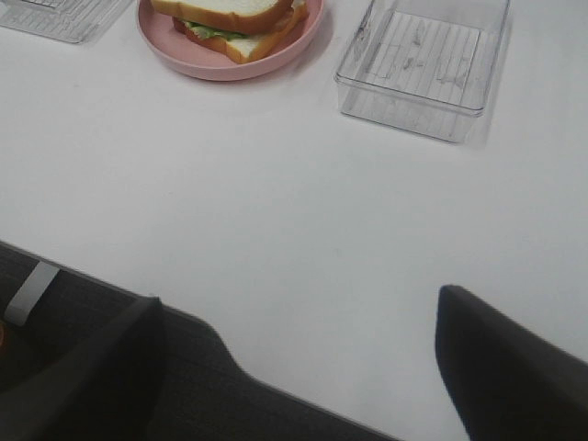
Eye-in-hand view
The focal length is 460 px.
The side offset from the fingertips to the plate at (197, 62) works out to 9.5 centimeters to the left.
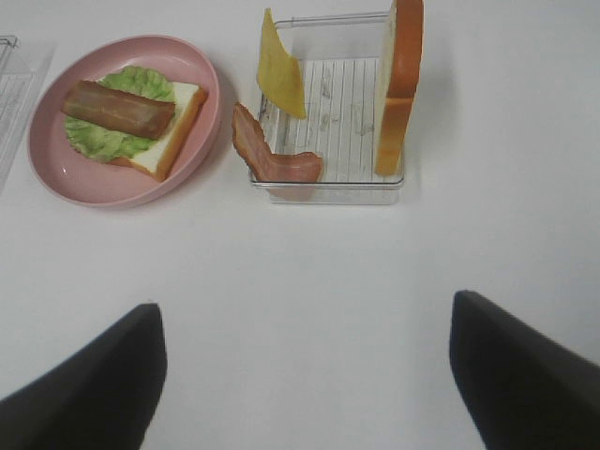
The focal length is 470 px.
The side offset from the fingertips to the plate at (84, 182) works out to 21.0 centimeters to the left.
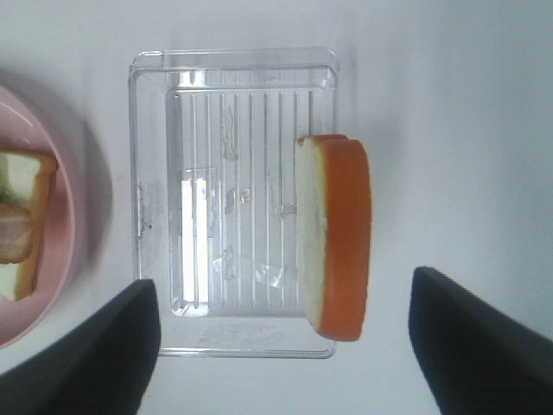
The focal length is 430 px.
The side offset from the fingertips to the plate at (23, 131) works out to 18.3 centimeters to the left.
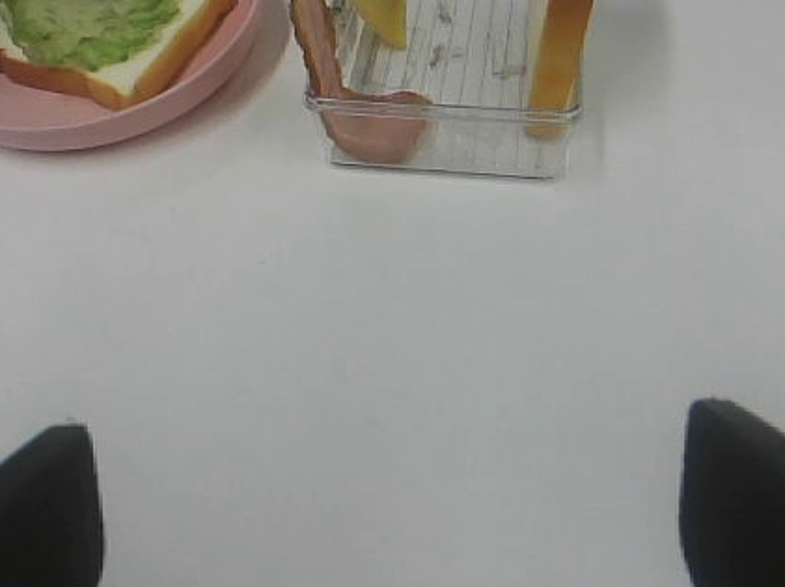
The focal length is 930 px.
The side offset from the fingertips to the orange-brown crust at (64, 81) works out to 16.4 centimeters to the left.
